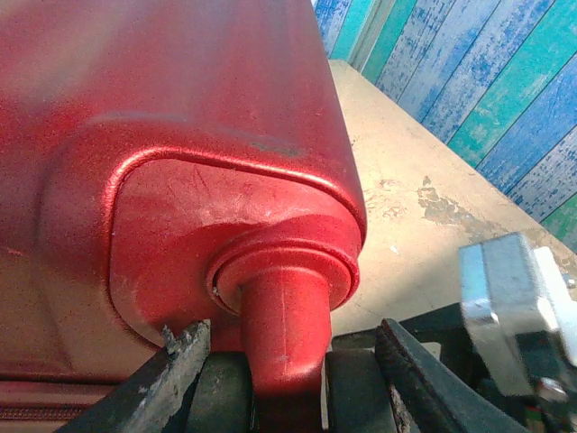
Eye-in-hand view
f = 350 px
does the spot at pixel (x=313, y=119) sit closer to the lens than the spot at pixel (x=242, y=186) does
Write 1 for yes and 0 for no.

0

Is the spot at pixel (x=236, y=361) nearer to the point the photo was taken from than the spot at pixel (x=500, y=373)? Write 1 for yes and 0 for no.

1

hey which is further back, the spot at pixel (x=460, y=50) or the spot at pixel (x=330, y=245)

the spot at pixel (x=460, y=50)

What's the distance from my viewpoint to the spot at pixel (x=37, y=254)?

approximately 9.2 cm

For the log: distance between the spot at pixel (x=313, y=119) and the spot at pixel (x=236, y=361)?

approximately 7.8 cm

